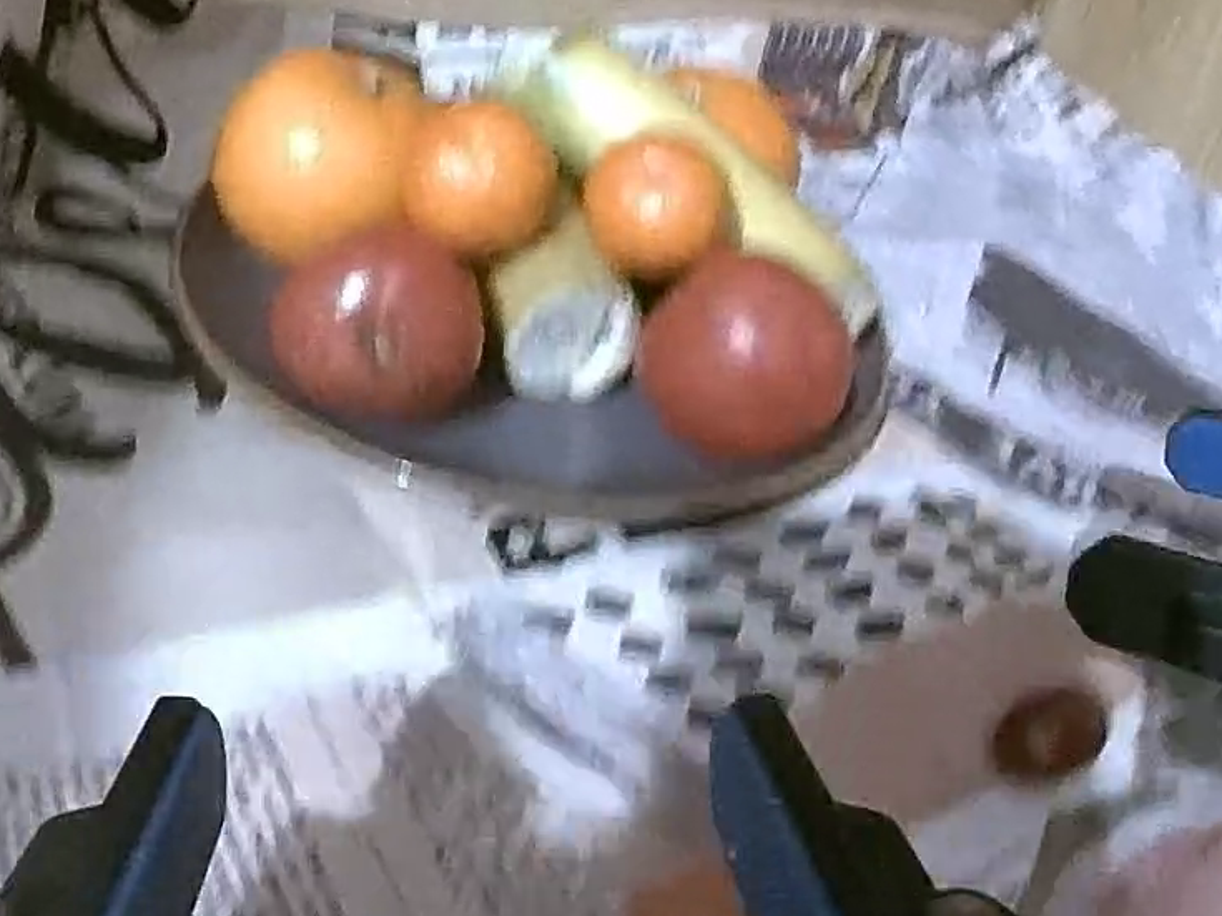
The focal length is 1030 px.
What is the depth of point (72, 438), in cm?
22.7
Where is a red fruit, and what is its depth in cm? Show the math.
Pixel: (381, 326)
Edges: (270, 321), (484, 321)
Span in the image = 484 - 270 = 214 px
Actual span ≈ 4.6 cm
Depth = focal length * actual span / span in the image = 1030 * 4.6 / 214 = 22.1 cm
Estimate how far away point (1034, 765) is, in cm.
17.4
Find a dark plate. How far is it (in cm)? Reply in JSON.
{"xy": [574, 461], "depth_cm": 22.8}
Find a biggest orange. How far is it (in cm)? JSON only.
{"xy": [306, 168], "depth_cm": 23.8}
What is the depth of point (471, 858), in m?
0.163
